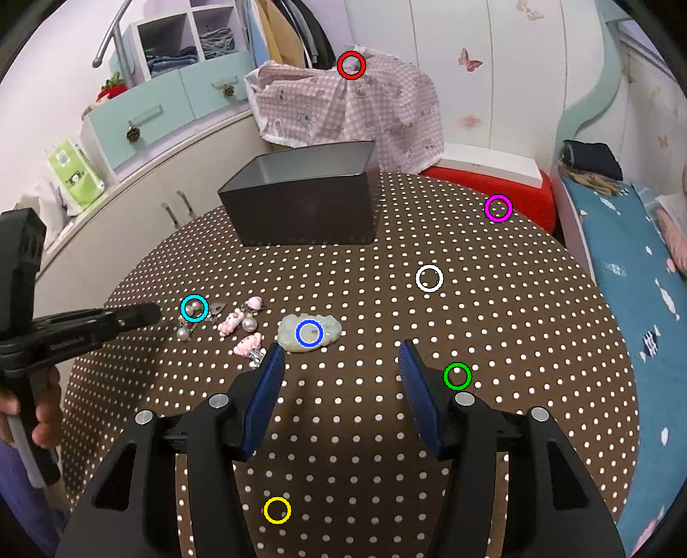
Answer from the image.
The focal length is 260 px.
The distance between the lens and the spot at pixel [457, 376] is 140 millimetres.
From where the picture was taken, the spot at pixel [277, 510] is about 102 millimetres away.
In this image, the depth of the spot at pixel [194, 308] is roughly 216 millimetres.
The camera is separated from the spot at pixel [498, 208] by 242 millimetres.
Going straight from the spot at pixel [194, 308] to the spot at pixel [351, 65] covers 1405 millimetres.
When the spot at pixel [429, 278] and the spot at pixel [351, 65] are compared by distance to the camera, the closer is the spot at pixel [429, 278].
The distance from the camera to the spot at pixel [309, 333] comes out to 172 millimetres.
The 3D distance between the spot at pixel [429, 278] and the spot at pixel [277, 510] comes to 187 millimetres.
